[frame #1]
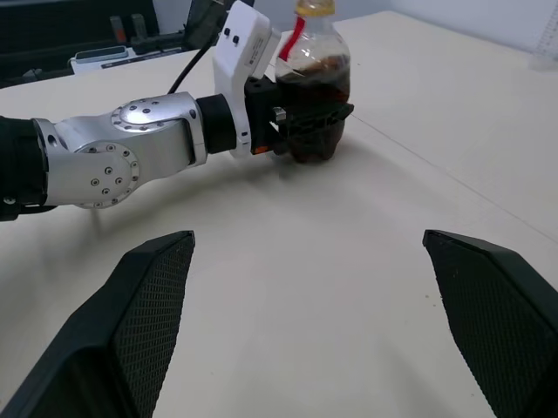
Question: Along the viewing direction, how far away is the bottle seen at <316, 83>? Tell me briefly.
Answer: About 30.3 centimeters.

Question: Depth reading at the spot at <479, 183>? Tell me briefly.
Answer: Depth: 33.4 centimeters.

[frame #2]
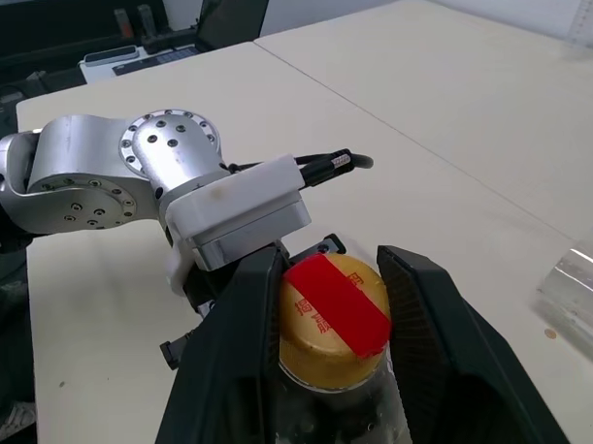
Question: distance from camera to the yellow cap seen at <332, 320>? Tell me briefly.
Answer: Estimated at 8.5 centimeters.

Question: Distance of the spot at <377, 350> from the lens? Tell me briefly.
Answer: About 8.2 centimeters.

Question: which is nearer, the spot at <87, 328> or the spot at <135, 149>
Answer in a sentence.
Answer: It looks like the spot at <135, 149> is nearer.

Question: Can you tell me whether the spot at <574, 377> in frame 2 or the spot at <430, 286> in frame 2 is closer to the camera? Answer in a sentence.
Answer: The spot at <430, 286> in frame 2 is in front.

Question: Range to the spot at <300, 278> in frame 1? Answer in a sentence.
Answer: The camera is 25.6 centimeters from the spot at <300, 278> in frame 1.

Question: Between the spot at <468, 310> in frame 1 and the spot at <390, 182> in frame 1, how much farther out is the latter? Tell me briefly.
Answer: Roughly 25.8 centimeters farther from the camera.

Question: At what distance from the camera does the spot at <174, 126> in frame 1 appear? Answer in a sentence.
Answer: That's 27.1 centimeters.

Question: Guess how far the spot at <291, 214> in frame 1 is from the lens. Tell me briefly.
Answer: Around 30.6 centimeters.

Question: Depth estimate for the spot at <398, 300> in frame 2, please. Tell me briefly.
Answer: Close to 8.3 centimeters.

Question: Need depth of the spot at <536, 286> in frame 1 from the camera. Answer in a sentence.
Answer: It's roughly 6.5 centimeters from the lens.

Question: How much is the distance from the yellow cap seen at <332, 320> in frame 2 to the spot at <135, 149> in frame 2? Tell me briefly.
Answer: Around 17.2 centimeters, point to point.

